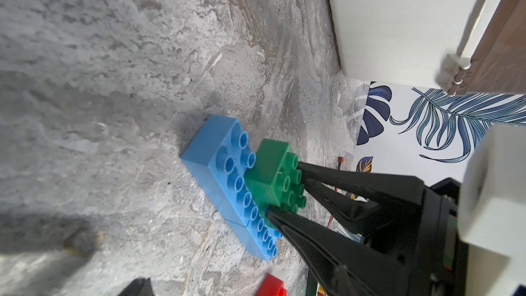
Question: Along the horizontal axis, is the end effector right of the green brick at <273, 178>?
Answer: no

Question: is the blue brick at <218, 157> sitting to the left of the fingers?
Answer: yes

